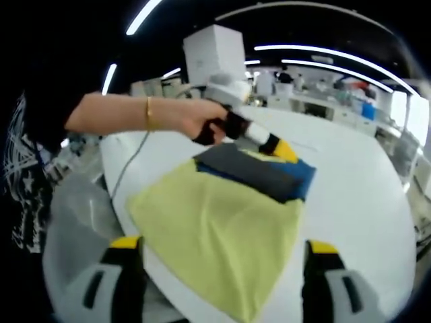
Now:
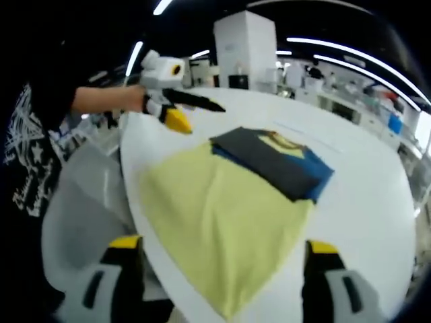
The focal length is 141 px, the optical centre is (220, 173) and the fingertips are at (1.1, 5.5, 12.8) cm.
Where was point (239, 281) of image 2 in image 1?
[249, 287]
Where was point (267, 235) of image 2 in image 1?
[266, 240]
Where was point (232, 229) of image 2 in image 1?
[231, 239]
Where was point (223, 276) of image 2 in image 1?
[233, 285]
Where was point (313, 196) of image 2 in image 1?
[301, 195]
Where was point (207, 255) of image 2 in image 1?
[212, 268]
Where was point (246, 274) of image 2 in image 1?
[254, 280]
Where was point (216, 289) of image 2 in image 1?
[229, 299]
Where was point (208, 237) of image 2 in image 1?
[210, 251]
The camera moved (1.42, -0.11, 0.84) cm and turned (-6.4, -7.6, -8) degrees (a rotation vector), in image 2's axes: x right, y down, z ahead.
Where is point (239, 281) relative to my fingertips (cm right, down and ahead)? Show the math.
Same point in image 1: (249, 287)
Lens distortion: large, but it mostly cancels out here
Corrected for the turn = (249, 287) rotated by (6.4, 7.6, 8) degrees = (251, 270)
Shift in x = 251 - 239 = 12 px
Pixels from centre = 251 - 220 = 31 px
Depth = (focal length * move right - pixels from centre * move ahead) / shift = (141 * 1.42 - 31 * 0.84) / 12 = (200.22 - 26.04) / 12 = 174.18 / 12 = 14.5 cm
Right of the camera ~ 2.4 cm
Down from the camera ~ 14.1 cm
From the fingertips = (right, down, depth) - fingertips = (2.4, 14.1, 14.5) - (1.1, 5.5, 12.8) = (1.3, 8.6, 1.7) cm
Between the fingers? no
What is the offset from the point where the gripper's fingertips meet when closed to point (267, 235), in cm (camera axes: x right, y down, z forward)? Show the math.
Same point in image 1: (266, 240)
Lens distortion: too large to triangulate
Depth ~ 19.2 cm
Right of the camera ~ 7.1 cm
Down from the camera ~ 9.4 cm
From the fingertips = (right, down, depth) - fingertips = (7.1, 9.4, 19.2) - (1.1, 5.5, 12.8) = (6.0, 3.9, 6.4) cm
Between the fingers? no
